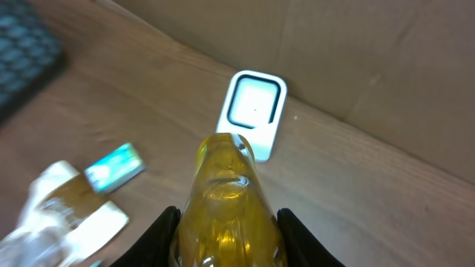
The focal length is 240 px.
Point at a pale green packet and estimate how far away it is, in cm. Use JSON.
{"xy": [114, 170], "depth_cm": 37.6}
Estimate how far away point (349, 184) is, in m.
0.379
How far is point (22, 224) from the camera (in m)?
0.343
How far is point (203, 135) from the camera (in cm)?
43.1
